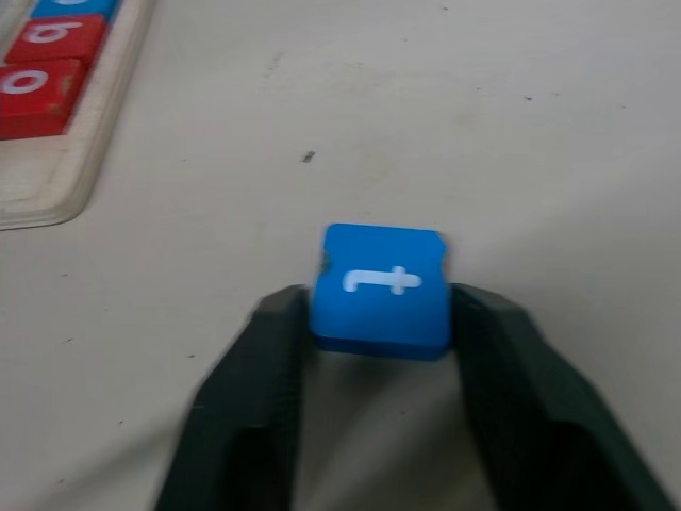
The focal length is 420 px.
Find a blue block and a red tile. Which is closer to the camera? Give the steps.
Blue block: pixel (381, 290), depth: about 9.5 cm
Red tile: pixel (38, 91), depth: about 14.0 cm
Comparison: 9.5 < 14.0
Answer: blue block
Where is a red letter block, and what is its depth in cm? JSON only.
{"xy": [65, 36], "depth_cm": 15.8}
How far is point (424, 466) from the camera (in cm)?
8.5
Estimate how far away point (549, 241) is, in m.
0.111
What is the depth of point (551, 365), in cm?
6.6
